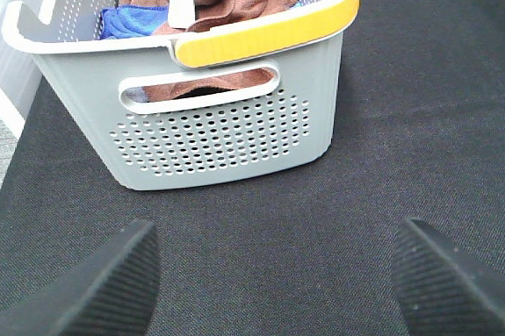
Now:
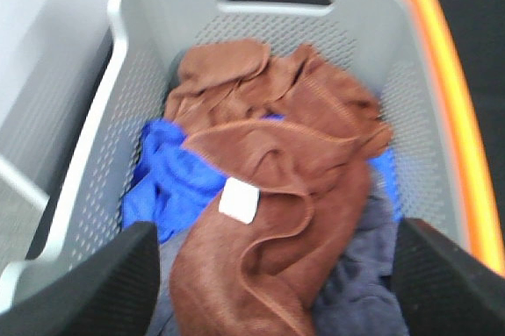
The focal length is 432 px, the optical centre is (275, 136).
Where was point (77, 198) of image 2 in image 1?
[54, 4]
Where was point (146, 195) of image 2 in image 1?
hidden
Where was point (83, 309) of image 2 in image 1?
on the gripper
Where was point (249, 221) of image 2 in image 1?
[192, 24]
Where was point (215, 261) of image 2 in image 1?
hidden
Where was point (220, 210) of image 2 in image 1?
[170, 25]
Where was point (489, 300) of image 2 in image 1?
on the gripper
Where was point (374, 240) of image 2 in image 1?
hidden
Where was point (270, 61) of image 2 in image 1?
out of view
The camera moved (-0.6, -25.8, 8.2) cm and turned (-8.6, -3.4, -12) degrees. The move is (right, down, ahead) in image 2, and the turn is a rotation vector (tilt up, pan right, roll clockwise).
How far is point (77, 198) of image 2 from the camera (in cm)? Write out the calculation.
Match in image 1: (54, 4)
Lens distortion: small
With the camera's turn undone = (54, 4) rotated by (8.6, 3.4, 12) degrees = (112, -109)
Shift in y = -109 - 198 = -307 px
Pixels from centre = -109 - 136 = -245 px
Depth = (focal length * move down - pixels from centre * move ahead) / shift = (432 * (-25.8) - (-245) * 8.2) / (-307) = (-11145.6 - (-2009)) / (-307) = -9136.6 / (-307) = 29.8 cm
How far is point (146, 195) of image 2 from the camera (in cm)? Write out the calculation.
Match in image 1: hidden, so can't triangulate
Depth by eye ~ 38.3 cm
